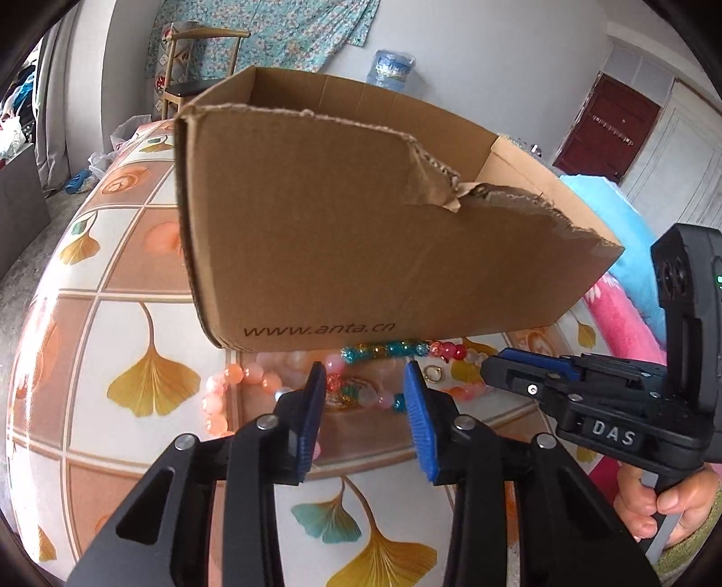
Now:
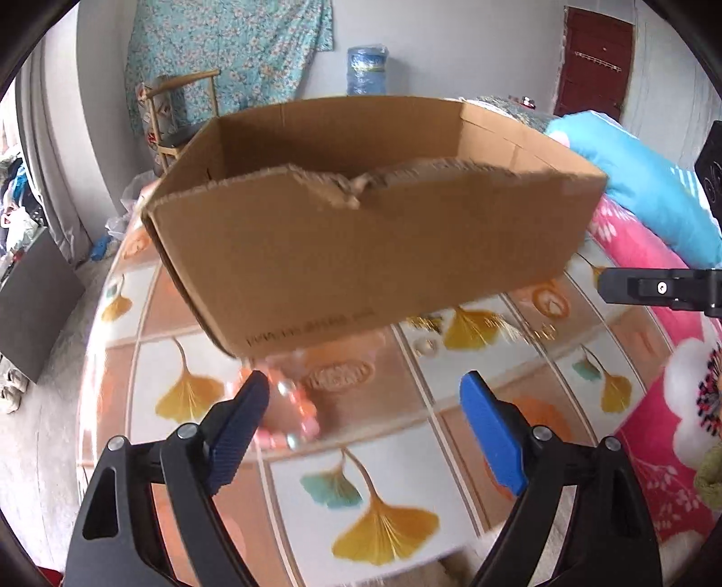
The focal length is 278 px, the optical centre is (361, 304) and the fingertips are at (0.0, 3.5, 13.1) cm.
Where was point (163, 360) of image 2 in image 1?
[125, 327]
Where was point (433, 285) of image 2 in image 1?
[458, 310]
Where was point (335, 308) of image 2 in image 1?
[361, 313]
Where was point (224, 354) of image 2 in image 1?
[209, 339]
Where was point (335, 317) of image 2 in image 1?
[355, 323]
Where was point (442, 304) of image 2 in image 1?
[456, 331]
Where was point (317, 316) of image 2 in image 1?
[338, 317]
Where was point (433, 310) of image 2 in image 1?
[446, 336]
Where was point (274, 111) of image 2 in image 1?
[316, 81]
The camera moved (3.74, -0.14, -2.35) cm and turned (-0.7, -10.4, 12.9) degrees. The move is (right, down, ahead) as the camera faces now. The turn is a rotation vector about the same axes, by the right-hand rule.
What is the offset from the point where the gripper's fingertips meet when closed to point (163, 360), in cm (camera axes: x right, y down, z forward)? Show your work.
In image 1: (125, 327)
Lens distortion: large, but it has little effect on this depth
Corrected for the turn = (125, 327) rotated by (0.7, 10.4, -12.9) degrees = (210, 362)
Shift in x = 210 - 163 = 47 px
Pixels from centre = 210 - 361 = -151 px
Depth = (focal length * move right - pixels from centre * move ahead) / shift = (278 * 3.74 - (-151) * (-2.35)) / 47 = (1039.72 - 354.85) / 47 = 684.87 / 47 = 14.6 cm
Right of the camera: about -13.0 cm
Down from the camera: about 3.7 cm
From the fingertips = (right, down, depth) - fingertips = (-13.0, 3.7, 14.6) - (0.0, 3.5, 13.1) = (-13.0, 0.2, 1.5) cm
Would closing now pinch that exact spot? no
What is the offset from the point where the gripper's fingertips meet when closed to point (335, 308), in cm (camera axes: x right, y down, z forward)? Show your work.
In image 1: (361, 313)
Lens distortion: small
Corrected for the turn = (361, 313) rotated by (0.7, 10.4, -12.9) degrees = (413, 304)
Shift in x = 413 - 335 = 78 px
Pixels from centre = 413 - 361 = 52 px
Depth = (focal length * move right - pixels from centre * move ahead) / shift = (278 * 3.74 - 52 * (-2.35)) / 78 = (1039.72 - (-122.2)) / 78 = 1161.92 / 78 = 14.9 cm
Right of the camera = (x - centre x) * depth / focal length = (335 - 361) * 14.9 / 278 = -1.4 cm
Down from the camera = (y - centre y) * depth / focal length = (308 - 304) * 14.9 / 278 = 0.2 cm
From the fingertips = (right, down, depth) - fingertips = (-1.4, 0.2, 14.9) - (0.0, 3.5, 13.1) = (-1.4, -3.3, 1.8) cm
Would closing now pinch that exact spot? no
